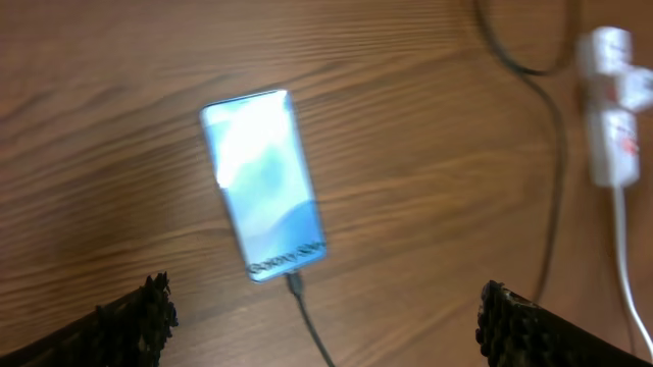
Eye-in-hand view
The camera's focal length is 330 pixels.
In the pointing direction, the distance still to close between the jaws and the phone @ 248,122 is 20.1 centimeters.
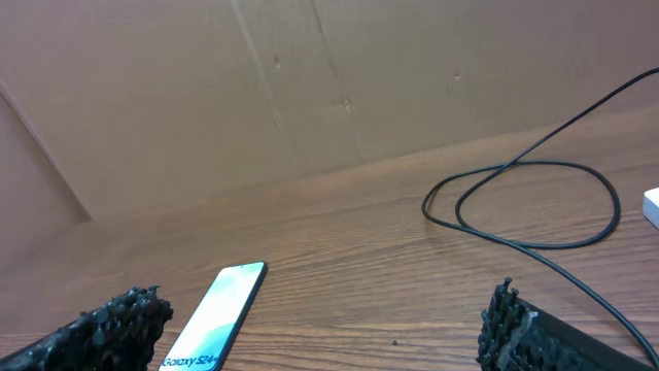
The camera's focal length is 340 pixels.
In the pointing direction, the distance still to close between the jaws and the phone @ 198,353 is 16.7 centimeters.
